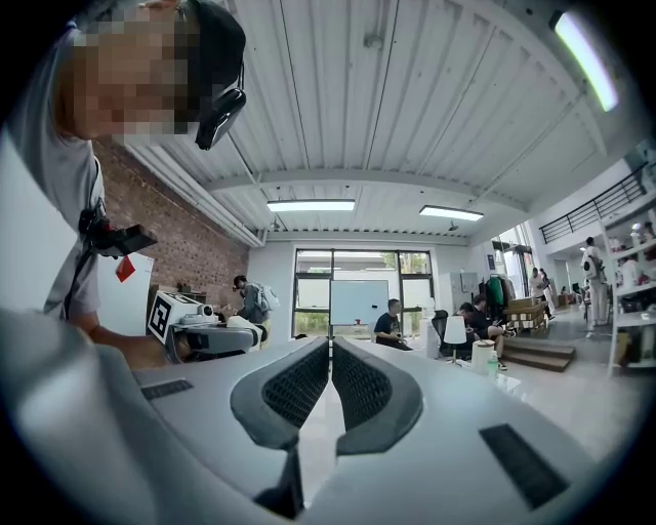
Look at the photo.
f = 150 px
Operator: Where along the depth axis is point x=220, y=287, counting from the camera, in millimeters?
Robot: Approximately 2566 mm
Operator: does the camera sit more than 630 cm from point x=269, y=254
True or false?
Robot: False
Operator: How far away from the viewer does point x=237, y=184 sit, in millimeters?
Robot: Approximately 1805 mm
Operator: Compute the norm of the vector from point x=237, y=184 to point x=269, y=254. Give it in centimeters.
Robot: Approximately 208.0 cm
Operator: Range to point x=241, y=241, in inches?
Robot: Approximately 128.9 in
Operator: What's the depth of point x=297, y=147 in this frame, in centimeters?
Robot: Approximately 149.2 cm
